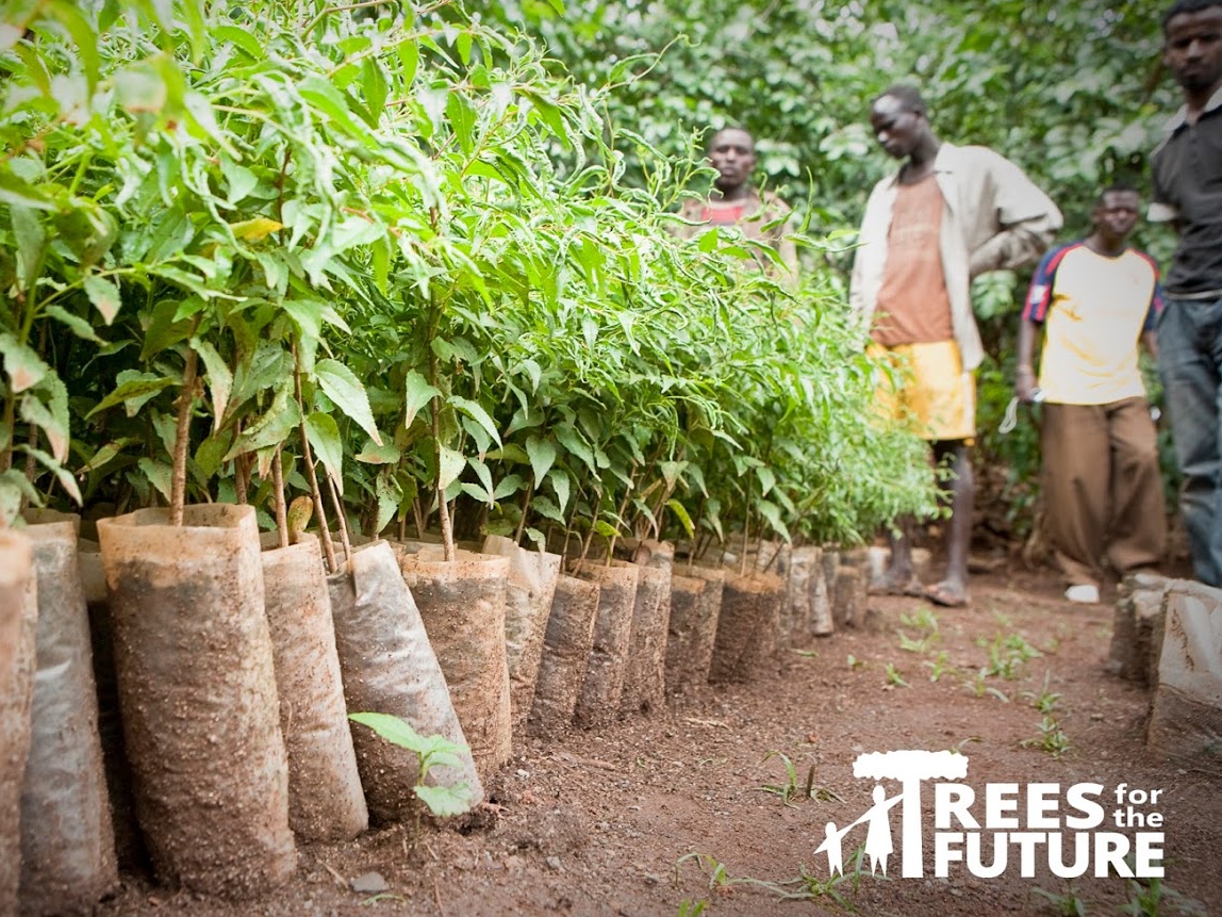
The depth of the man in tan jacket seen at (x=936, y=293) is 3.90 m.
Depth comparison of the khaki trousers seen at (x=1102, y=488) and the spot at pixel (x=1046, y=67): the farther is the spot at pixel (x=1046, y=67).
The direct distance between the man in tan jacket seen at (x=936, y=293) and the khaki trousers seen at (x=1102, y=488) works out to 0.98 m.
